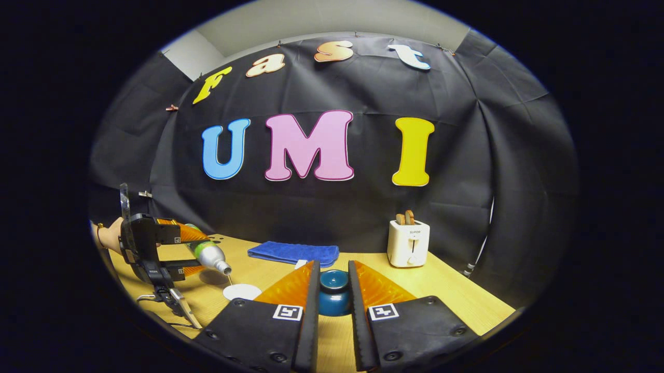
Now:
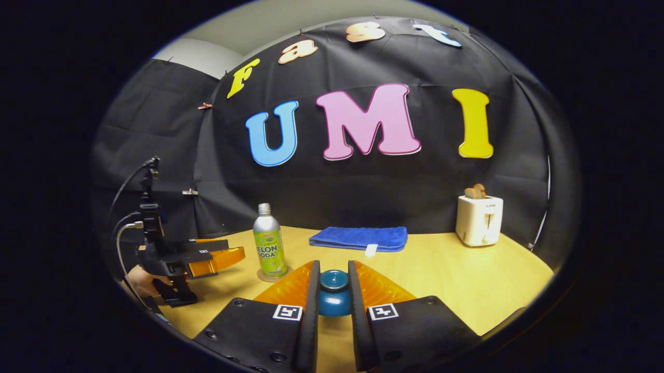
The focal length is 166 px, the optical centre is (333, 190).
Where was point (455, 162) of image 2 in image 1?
[387, 190]
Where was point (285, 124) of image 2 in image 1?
[235, 141]
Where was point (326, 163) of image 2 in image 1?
[266, 182]
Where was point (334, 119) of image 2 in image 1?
[278, 142]
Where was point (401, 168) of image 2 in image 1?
[333, 192]
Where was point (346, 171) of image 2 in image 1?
[284, 191]
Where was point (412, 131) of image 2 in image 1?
[347, 159]
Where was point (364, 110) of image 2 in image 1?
[306, 135]
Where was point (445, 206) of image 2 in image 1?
[376, 229]
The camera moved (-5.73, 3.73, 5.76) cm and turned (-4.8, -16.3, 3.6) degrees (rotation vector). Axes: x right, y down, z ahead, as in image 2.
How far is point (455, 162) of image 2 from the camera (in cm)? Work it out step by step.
Same point in image 1: (387, 190)
Lens distortion: too large to triangulate
Depth ~ 43.1 cm
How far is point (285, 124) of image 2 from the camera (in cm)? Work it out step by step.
Same point in image 1: (235, 141)
Lens distortion: too large to triangulate
Depth ~ 66.9 cm
